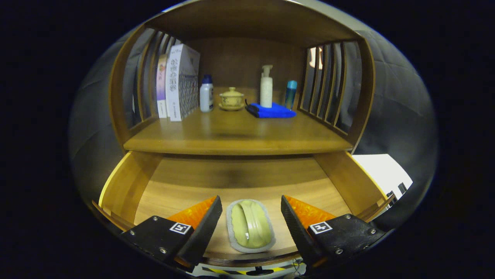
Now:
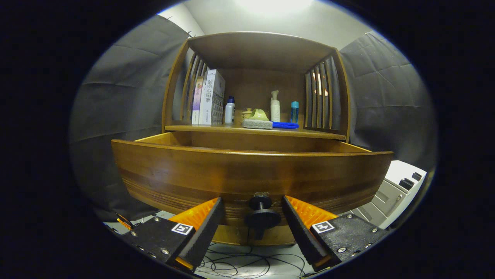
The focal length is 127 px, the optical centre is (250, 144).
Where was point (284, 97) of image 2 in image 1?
[277, 71]
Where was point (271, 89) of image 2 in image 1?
[261, 61]
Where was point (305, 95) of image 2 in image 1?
[304, 71]
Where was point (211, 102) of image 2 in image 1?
[178, 89]
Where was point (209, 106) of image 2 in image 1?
[176, 96]
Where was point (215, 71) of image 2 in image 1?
[181, 46]
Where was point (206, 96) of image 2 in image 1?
[170, 83]
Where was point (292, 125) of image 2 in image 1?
[288, 113]
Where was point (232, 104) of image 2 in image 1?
[208, 86]
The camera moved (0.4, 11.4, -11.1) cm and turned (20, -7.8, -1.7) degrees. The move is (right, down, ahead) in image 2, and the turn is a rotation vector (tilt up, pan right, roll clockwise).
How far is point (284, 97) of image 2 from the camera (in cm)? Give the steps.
Match in image 1: (277, 71)
Lens distortion: too large to triangulate
Depth by eye: about 61.0 cm
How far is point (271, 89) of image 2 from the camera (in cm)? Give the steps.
Match in image 1: (261, 61)
Lens distortion: too large to triangulate
Depth by eye: about 60.2 cm
